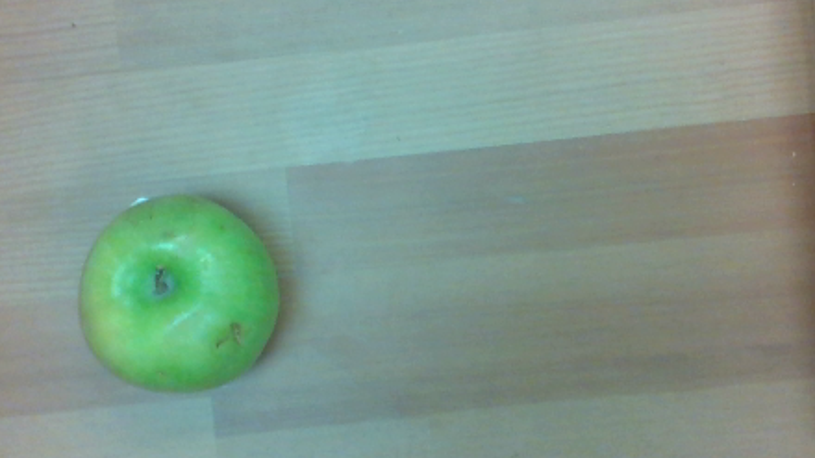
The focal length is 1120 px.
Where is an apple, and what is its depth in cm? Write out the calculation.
Location: (178, 293)
Edge pixels: (80, 292), (278, 292)
Size in pixels = 278 - 80 = 198 px
True size: about 6.7 cm
Depth = focal length * true size / size in pixels = 1120 * 6.7 / 198 = 37.9 cm
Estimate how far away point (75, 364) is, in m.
0.436
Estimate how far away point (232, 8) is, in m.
0.435
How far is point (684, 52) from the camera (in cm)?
42.7
